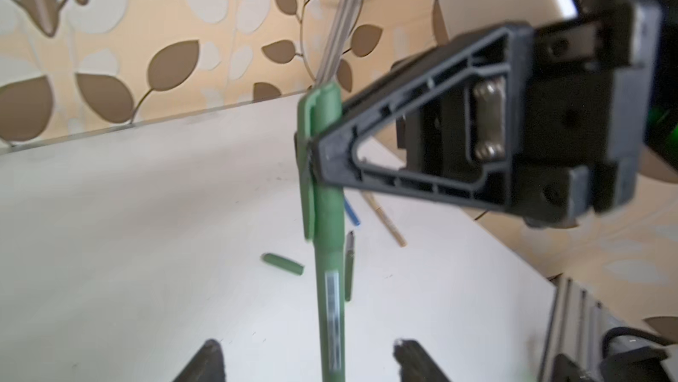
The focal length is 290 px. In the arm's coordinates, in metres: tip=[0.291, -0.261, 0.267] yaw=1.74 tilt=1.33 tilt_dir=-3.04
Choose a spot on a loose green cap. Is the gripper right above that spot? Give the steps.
Loose green cap: at (283, 264)
Where the gripper would land: below the picture
Gap right in the picture: about 0.033 m
Gap up in the picture: about 0.206 m
Picture right, in the arm's axes = (cos(yaw), sin(yaw)) = (cos(1.74), sin(1.74)) = (-0.168, 0.986)
Picture up, in the arm's axes = (-sin(yaw), cos(yaw)) = (-0.986, -0.168)
Move = gap right * picture right + gap up * picture up = 0.033 * (-0.168, 0.986) + 0.206 * (-0.986, -0.168) = (-0.209, -0.002) m
New position = tip + move = (0.291, -0.261) + (-0.209, -0.002) = (0.082, -0.263) m
Distance to move = sqrt((-0.209)^2 + (-0.002)^2) = 0.209 m
Lined up (within 0.02 m)? 0.209 >= 0.02, so no
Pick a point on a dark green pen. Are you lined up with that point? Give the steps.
Dark green pen: at (330, 293)
Where the gripper would land: below the picture
Gap right in the picture: about 0.007 m
Gap up in the picture: about 0.023 m
Picture right, in the arm's axes = (cos(yaw), sin(yaw)) = (cos(1.74), sin(1.74)) = (-0.168, 0.986)
Picture up, in the arm's axes = (-sin(yaw), cos(yaw)) = (-0.986, -0.168)
Move = gap right * picture right + gap up * picture up = 0.007 * (-0.168, 0.986) + 0.023 * (-0.986, -0.168) = (-0.024, 0.003) m
New position = tip + move = (0.291, -0.261) + (-0.024, 0.003) = (0.267, -0.258) m
Distance to move = sqrt((-0.024)^2 + 0.003^2) = 0.024 m
Lined up (within 0.02 m)? 0.024 >= 0.02, so no
